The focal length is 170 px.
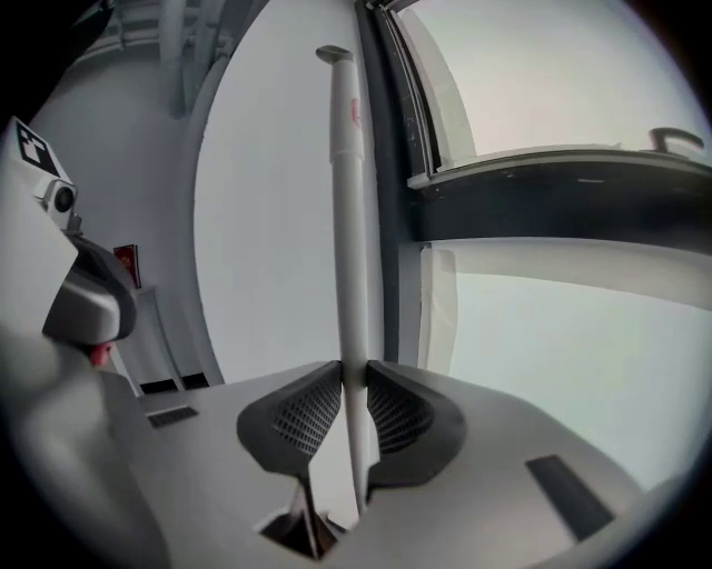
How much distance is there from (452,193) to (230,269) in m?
0.302

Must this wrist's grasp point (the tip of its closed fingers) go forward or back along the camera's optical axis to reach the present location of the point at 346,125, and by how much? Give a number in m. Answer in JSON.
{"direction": "back", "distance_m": 0.018}

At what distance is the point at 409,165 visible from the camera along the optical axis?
0.789 feet

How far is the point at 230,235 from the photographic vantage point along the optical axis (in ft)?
0.492

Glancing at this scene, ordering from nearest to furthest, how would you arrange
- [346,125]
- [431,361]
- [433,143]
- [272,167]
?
[346,125] < [272,167] < [433,143] < [431,361]

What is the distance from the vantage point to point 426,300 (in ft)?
1.069

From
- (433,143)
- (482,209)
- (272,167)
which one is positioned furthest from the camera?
(433,143)

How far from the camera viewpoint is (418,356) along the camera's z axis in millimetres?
337

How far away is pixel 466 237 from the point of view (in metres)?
0.211

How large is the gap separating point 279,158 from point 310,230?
10.0 centimetres

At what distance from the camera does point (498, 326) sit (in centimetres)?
22.8

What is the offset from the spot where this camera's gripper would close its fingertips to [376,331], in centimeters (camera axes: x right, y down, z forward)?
(4.1, 3.8, 18.8)

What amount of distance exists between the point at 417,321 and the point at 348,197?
0.281 metres

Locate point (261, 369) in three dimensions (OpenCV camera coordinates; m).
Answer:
(-0.121, 0.113, 0.183)

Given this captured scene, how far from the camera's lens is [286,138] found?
0.550 ft

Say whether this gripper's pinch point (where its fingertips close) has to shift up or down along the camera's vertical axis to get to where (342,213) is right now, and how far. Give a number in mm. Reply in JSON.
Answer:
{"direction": "up", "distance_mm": 93}

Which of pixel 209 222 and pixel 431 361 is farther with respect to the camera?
pixel 431 361

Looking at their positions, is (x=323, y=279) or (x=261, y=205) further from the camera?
(x=323, y=279)

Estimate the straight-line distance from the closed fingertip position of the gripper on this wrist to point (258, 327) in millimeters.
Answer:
130

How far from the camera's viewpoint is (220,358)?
152 millimetres

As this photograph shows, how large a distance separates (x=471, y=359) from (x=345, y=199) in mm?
349

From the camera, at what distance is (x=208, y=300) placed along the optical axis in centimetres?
14.2

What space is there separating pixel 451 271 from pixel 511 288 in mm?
106

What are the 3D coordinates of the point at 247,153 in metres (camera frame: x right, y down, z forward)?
(-0.124, -0.144, 0.143)

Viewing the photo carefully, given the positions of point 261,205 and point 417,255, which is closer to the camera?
point 261,205

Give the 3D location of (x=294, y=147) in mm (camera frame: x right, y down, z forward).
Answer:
(-81, -173, 176)
